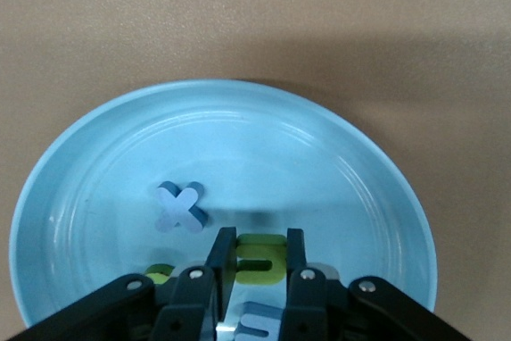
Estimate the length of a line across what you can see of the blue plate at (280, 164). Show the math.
Actual size ≈ 17.4 cm
Edge pixels: (17, 206), (412, 191)
Size in the image = √((412 - 17)² + (206 - 191)²) = 395 px
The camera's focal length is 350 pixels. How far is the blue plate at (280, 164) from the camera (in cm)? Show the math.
Distance from the camera = focal length × actual size / size in the image = 350 × 17.4 / 395 = 15.4 cm
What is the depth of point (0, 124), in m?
0.17
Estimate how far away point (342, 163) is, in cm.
16.0
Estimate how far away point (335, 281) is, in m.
0.12
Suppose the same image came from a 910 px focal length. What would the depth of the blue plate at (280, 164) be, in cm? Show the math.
Distance from the camera = focal length × actual size / size in the image = 910 × 17.4 / 395 = 40.1 cm
